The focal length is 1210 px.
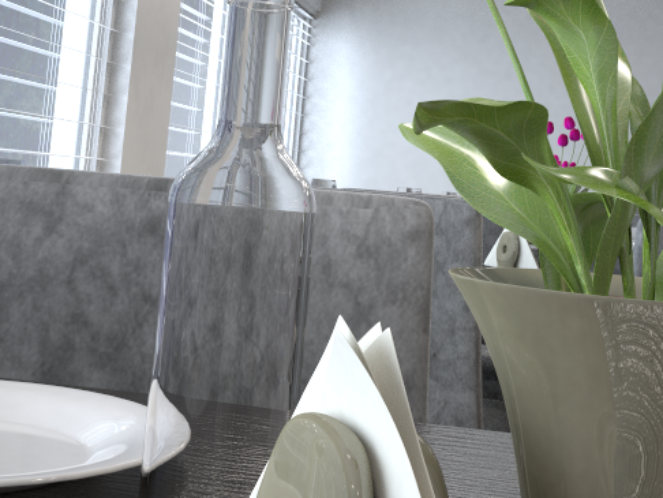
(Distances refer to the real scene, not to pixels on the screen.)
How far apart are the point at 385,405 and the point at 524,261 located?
1777mm

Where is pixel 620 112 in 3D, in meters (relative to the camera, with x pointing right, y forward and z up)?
(0.07, 0.29, 0.03)

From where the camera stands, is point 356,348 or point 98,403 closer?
point 356,348

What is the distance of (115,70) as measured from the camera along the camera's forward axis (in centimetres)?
527

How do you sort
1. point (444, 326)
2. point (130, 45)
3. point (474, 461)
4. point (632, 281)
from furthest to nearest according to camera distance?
point (130, 45) → point (444, 326) → point (474, 461) → point (632, 281)

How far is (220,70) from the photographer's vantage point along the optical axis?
23.9ft

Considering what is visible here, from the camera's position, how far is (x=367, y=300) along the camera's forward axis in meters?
0.88

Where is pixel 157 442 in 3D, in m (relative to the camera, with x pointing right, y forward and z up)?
(-0.06, 0.41, -0.06)

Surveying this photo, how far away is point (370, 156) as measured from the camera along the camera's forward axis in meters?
9.41

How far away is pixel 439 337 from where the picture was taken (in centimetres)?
151

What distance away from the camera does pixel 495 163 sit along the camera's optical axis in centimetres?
29

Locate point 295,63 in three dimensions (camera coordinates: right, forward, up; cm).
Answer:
(-29, 943, 145)

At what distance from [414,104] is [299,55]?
0.99m

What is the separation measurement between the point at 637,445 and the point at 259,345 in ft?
0.54

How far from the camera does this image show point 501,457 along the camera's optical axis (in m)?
0.63

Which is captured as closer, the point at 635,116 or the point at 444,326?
the point at 635,116

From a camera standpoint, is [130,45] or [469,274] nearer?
[469,274]

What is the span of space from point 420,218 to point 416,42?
8586 millimetres

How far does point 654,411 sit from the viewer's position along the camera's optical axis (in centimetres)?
27

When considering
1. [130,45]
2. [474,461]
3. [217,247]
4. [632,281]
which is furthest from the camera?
[130,45]

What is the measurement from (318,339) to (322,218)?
0.28 ft

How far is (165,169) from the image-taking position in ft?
21.2

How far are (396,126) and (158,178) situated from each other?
8520 mm
